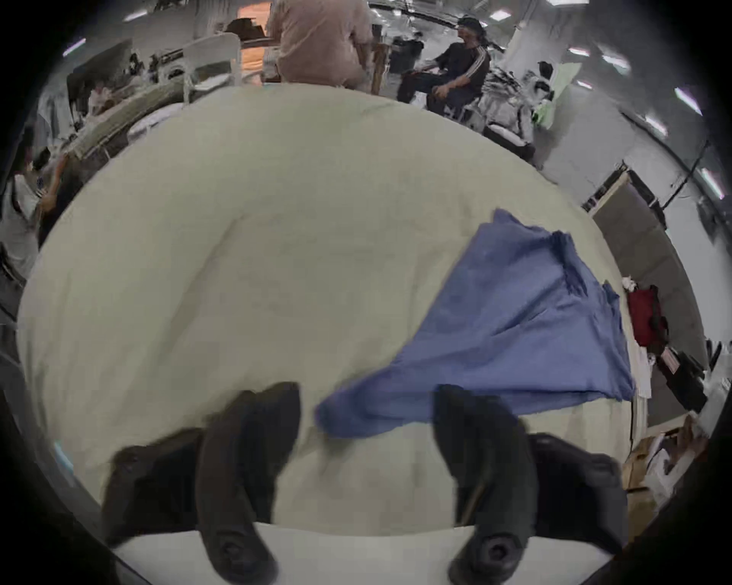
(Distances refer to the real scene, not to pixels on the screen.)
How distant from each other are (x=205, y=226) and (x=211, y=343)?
0.123 metres

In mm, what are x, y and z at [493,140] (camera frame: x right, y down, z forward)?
(1555, -1878, 1938)

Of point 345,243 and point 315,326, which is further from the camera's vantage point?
point 345,243

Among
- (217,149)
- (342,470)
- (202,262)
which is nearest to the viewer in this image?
(342,470)

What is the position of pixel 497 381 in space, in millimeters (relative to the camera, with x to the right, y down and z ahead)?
(118, 80, 163)

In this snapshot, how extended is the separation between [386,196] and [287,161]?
0.144m

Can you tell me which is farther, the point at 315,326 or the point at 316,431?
the point at 315,326

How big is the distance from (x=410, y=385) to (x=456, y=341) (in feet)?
0.196

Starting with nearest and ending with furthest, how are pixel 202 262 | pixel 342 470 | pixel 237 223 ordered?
pixel 342 470
pixel 202 262
pixel 237 223

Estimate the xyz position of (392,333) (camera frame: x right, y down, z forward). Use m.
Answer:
(0.020, 0.032, 0.171)

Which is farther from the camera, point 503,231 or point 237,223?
point 503,231

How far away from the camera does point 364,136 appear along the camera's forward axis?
1.074 ft

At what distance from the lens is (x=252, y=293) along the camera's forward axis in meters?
0.158

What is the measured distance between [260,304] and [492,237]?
273mm

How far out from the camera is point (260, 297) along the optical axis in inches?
6.22

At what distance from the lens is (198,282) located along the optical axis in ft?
0.489

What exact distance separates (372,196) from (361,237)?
0.233 ft

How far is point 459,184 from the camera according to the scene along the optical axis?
320mm

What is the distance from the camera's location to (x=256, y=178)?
0.221m

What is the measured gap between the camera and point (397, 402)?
0.453 feet

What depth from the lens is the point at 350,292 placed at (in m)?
0.179

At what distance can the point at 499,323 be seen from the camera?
19.0 cm

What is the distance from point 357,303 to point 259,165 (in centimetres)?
23.0
